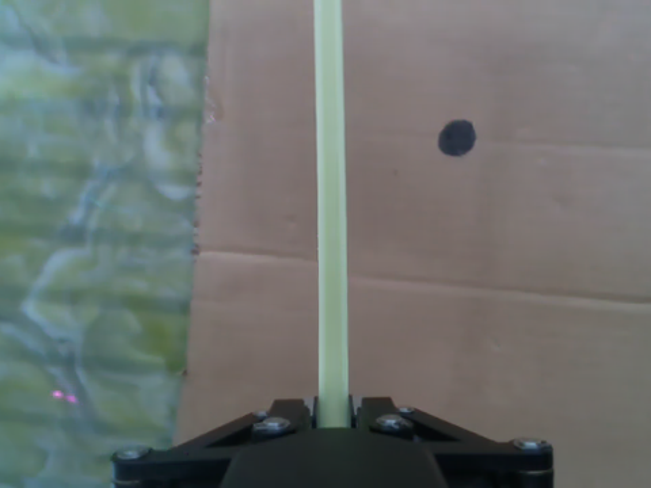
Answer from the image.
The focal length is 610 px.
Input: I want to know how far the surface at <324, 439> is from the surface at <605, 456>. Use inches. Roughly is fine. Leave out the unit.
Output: 11
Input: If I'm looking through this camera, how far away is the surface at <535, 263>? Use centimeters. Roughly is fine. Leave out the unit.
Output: 35
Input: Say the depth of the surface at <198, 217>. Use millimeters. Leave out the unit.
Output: 377
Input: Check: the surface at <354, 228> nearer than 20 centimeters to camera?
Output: no
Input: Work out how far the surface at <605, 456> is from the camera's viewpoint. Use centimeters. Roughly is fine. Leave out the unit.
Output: 34
